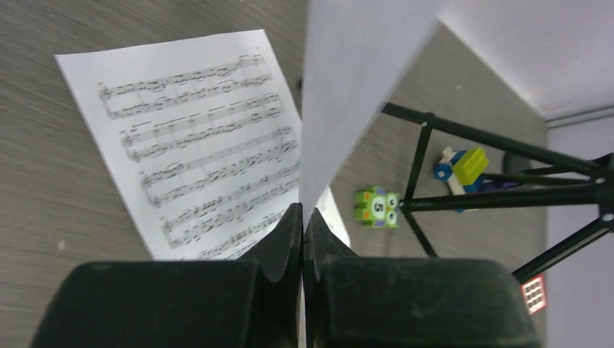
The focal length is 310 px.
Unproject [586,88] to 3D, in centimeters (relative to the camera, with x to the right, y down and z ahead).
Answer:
(64.2, -20.0, 70.9)

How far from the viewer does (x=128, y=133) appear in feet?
0.92

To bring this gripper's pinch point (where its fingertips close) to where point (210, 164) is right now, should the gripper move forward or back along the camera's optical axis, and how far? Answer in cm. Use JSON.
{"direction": "forward", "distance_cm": 16.9}

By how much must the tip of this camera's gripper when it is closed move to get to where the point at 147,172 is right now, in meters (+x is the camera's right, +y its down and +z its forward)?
(-0.143, -0.021, 0.135)

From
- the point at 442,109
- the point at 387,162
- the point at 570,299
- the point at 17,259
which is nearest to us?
the point at 17,259

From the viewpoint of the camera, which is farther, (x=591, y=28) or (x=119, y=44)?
(x=591, y=28)

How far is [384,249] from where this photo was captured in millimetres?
438

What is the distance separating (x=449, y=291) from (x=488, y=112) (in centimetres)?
73.2

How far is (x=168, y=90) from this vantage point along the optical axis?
305 mm

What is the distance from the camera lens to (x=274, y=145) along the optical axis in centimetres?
36.1

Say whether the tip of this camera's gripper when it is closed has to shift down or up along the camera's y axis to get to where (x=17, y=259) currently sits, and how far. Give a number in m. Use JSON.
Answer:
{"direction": "down", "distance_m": 0.045}

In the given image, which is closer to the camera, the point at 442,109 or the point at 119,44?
the point at 119,44

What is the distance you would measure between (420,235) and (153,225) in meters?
0.30

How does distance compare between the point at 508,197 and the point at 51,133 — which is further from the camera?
the point at 508,197

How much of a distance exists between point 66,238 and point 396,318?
0.30 meters

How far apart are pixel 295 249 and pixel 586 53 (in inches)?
32.32

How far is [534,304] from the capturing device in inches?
22.99

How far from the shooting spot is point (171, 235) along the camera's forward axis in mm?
288

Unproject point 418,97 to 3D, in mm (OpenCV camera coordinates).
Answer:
(189, -133, 526)

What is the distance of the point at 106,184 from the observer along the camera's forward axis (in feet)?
0.88

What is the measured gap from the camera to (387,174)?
18.10 inches

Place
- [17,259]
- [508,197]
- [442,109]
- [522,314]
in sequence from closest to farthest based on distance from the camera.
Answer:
[522,314] < [17,259] < [508,197] < [442,109]

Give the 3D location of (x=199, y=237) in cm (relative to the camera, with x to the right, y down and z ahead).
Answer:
(-10.4, 5.9, 30.2)

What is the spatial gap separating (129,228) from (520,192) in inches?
14.88

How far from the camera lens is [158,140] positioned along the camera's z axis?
29.4 cm

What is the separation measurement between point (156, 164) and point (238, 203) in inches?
3.45

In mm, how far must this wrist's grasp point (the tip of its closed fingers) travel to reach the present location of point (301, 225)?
34
